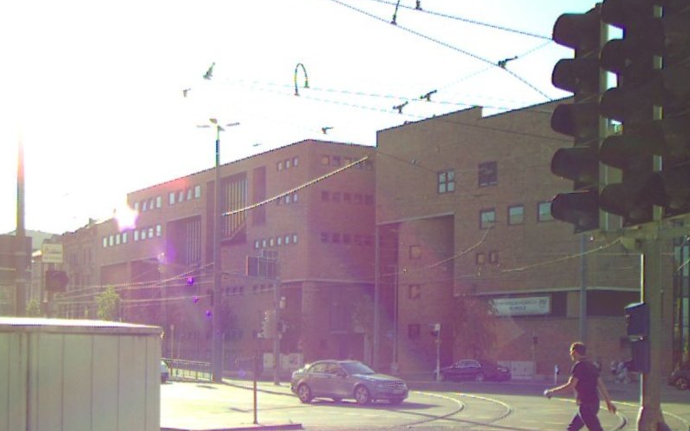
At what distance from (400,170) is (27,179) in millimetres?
49000

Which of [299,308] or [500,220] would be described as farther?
[299,308]

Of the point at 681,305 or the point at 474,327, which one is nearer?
the point at 474,327

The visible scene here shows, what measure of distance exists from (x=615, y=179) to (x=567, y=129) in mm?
611

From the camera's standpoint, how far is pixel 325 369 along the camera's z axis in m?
28.8

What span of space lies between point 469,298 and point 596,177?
59.7 m

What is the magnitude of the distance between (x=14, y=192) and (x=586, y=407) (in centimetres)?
2511

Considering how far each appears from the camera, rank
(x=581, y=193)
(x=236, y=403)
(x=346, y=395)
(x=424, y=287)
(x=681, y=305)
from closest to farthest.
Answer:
(x=581, y=193) < (x=236, y=403) < (x=346, y=395) < (x=681, y=305) < (x=424, y=287)

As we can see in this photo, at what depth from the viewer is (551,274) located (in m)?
66.7

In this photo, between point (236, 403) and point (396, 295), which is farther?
point (396, 295)

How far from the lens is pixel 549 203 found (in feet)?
18.4

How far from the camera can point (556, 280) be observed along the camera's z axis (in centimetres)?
6652

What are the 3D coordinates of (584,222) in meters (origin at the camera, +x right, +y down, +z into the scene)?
(1.44, 0.06, 5.53)

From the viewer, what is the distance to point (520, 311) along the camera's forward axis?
6806cm

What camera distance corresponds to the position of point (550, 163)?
5642 millimetres

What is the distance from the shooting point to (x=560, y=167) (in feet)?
18.8

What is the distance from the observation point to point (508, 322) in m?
68.7

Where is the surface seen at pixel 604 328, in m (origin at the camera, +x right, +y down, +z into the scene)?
(18.62, 8.04, 64.98)

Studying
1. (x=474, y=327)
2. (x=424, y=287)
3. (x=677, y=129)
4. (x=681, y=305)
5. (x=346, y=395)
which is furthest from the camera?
(x=424, y=287)

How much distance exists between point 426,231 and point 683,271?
1990 cm

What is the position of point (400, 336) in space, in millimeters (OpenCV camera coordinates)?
(4760, 10232, 75744)

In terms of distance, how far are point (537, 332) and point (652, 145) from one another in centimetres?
6373

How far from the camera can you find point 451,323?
65.5m
